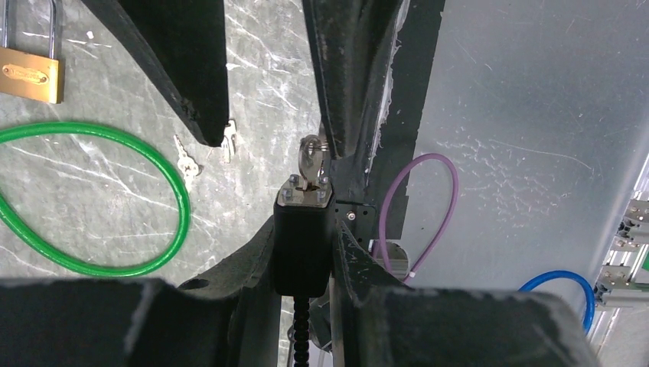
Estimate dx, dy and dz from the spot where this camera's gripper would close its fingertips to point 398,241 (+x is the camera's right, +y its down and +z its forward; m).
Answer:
(0.112, 0.062, 0.320)

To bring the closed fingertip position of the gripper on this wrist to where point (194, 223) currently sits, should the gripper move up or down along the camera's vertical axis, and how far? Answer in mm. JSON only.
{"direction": "down", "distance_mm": 31}

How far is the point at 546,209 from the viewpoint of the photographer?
50.0cm

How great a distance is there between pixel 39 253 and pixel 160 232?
0.468ft

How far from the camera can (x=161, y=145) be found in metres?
0.385

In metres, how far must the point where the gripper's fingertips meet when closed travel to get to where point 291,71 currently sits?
0.282

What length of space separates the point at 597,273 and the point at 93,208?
0.773 m

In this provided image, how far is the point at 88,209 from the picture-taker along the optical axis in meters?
0.392

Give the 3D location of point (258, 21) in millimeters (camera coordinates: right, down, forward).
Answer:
(-73, -183, 364)

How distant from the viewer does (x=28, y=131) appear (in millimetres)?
346

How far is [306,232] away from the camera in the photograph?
0.101 m

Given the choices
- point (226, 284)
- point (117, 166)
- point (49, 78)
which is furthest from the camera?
point (117, 166)

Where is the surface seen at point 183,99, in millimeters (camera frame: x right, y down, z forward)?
(-41, -25, 96)

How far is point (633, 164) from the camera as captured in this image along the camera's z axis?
0.506 metres

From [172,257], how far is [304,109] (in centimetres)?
25.0

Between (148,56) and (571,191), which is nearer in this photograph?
(148,56)

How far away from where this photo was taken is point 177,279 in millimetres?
437

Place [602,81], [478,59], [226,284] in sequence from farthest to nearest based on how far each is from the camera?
[602,81], [478,59], [226,284]

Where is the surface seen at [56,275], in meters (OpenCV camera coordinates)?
(-0.335, 0.113, 0.409)

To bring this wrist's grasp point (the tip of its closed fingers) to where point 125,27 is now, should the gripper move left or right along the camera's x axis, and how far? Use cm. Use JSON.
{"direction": "left", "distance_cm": 4.3}

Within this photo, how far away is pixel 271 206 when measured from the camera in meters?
0.429

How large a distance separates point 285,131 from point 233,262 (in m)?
0.326

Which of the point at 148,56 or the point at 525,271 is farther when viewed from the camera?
the point at 525,271

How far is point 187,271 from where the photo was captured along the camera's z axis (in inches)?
17.16

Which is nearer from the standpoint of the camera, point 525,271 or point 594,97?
point 594,97

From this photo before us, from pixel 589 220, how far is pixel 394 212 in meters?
0.336

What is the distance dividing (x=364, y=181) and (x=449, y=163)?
11.6 cm
